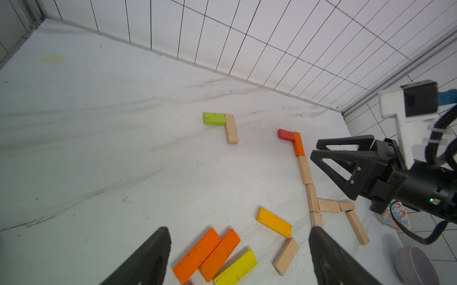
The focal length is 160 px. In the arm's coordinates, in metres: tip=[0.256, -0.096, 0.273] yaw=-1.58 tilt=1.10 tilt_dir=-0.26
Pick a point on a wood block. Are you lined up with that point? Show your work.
Wood block: pixel (267, 219)
Going straight down, the gripper lands at: (174, 246)
Gap right in the image ≈ 0.197 m
Gap up in the image ≈ 0.055 m
Image right, in the arm's axes = (cos(yaw), sin(yaw)) = (cos(-1.58), sin(-1.58)) = (-0.009, -1.000)
Image up, in the arm's axes = (-sin(yaw), cos(yaw)) = (1.000, -0.009)
Move = gap right × image right + gap up × image up = 0.197 × (-0.009, -1.000) + 0.055 × (1.000, -0.009) = (0.053, -0.197) m
New position = tip + move = (0.256, -0.096) + (0.053, -0.197) = (0.309, -0.293) m
Distance to move = √(0.053² + (-0.197)²) = 0.204 m
Lined up (within 0.02 m)? 0.204 ≥ 0.02, so no
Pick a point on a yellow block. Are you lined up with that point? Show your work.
Yellow block: pixel (245, 263)
Going straight down, the gripper lands at: (174, 246)
Gap right in the image ≈ 0.137 m
Gap up in the image ≈ -0.026 m
Image right, in the arm's axes = (cos(yaw), sin(yaw)) = (cos(-1.58), sin(-1.58)) = (-0.009, -1.000)
Image up, in the arm's axes = (-sin(yaw), cos(yaw)) = (1.000, -0.009)
Move = gap right × image right + gap up × image up = 0.137 × (-0.009, -1.000) + (-0.026) × (1.000, -0.009) = (-0.027, -0.137) m
New position = tip + move = (0.256, -0.096) + (-0.027, -0.137) = (0.229, -0.233) m
Distance to move = √((-0.027)² + (-0.137)²) = 0.140 m
Lined up (within 0.02 m)? 0.140 ≥ 0.02, so no
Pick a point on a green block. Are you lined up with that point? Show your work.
Green block: pixel (215, 119)
Going straight down, the gripper lands at: (174, 246)
Gap right in the image ≈ 0.048 m
Gap up in the image ≈ 0.282 m
Image right, in the arm's axes = (cos(yaw), sin(yaw)) = (cos(-1.58), sin(-1.58)) = (-0.009, -1.000)
Image up, in the arm's axes = (-sin(yaw), cos(yaw)) = (1.000, -0.009)
Move = gap right × image right + gap up × image up = 0.048 × (-0.009, -1.000) + 0.282 × (1.000, -0.009) = (0.282, -0.051) m
New position = tip + move = (0.256, -0.096) + (0.282, -0.051) = (0.538, -0.147) m
Distance to move = √(0.282² + (-0.051)²) = 0.287 m
Lined up (within 0.02 m)? 0.287 ≥ 0.02, so no
